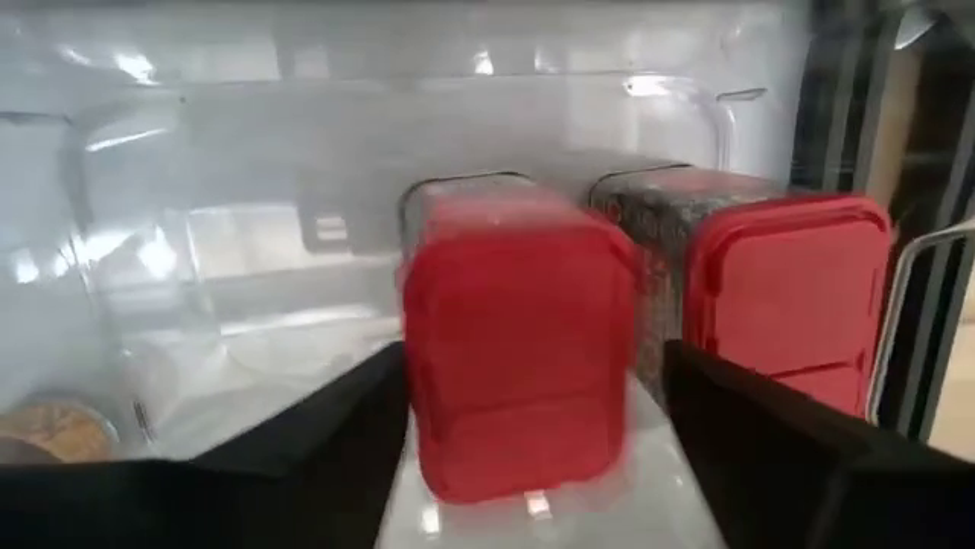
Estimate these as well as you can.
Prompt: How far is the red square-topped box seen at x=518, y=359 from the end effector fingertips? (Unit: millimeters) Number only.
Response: 15

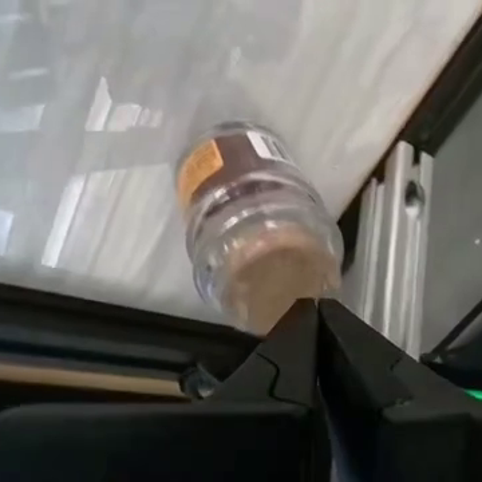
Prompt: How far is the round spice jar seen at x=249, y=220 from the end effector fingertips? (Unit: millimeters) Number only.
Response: 31

